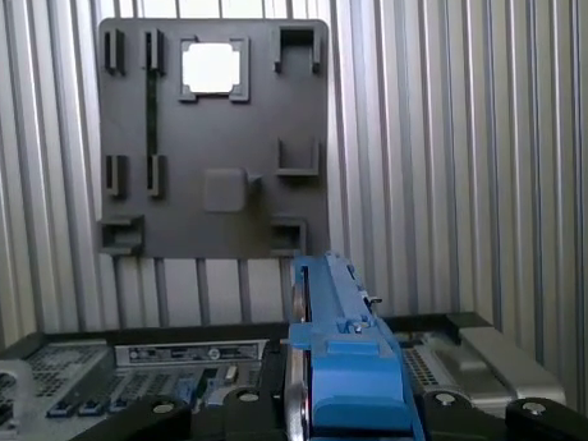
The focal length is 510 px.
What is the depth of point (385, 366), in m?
0.113
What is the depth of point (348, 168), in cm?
46.5
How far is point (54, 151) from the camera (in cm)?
46.3
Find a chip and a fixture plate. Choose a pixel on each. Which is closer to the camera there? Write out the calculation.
Chip: pixel (211, 67), depth ≈ 44.1 cm
Fixture plate: pixel (214, 205), depth ≈ 32.4 cm
Comparison: 32.4 < 44.1
Closer: fixture plate
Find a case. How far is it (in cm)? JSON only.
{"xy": [74, 382], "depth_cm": 37.8}
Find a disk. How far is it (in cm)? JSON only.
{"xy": [347, 371], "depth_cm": 11.2}
